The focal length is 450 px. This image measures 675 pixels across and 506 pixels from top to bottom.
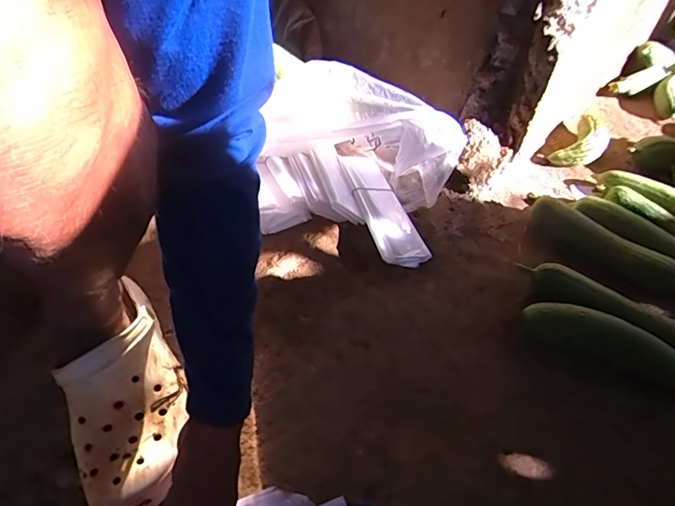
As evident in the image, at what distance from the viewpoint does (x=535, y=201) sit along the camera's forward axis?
2.317ft

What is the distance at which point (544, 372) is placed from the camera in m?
0.55

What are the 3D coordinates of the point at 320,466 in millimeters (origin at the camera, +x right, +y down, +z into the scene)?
(-17, 216, 455)

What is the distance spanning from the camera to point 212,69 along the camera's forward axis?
274 millimetres

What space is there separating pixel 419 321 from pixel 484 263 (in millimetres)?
148

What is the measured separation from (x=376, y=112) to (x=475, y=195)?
0.21 m

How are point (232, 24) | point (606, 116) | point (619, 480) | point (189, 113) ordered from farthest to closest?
1. point (606, 116)
2. point (619, 480)
3. point (189, 113)
4. point (232, 24)

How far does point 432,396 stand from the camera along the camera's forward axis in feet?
1.68

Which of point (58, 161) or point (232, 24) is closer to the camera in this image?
point (58, 161)

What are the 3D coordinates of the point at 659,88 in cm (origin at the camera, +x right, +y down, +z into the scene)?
(77.6, -39.7, 108.3)

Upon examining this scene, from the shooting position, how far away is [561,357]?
55.2 centimetres

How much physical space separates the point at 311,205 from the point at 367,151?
191mm

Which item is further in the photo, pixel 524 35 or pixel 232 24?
pixel 524 35

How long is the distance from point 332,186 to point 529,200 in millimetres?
318

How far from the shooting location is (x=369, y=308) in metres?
0.58

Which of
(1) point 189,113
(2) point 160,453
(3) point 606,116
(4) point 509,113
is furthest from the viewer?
(3) point 606,116

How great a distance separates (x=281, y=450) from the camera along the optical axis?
46.4cm

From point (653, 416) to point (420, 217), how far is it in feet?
1.28

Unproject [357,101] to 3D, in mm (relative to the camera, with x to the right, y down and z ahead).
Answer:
(32, -241, 715)

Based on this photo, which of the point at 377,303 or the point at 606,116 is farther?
the point at 606,116

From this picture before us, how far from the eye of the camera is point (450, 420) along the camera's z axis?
49.4 cm

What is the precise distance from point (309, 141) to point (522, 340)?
0.40 metres

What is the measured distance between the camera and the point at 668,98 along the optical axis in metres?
1.06
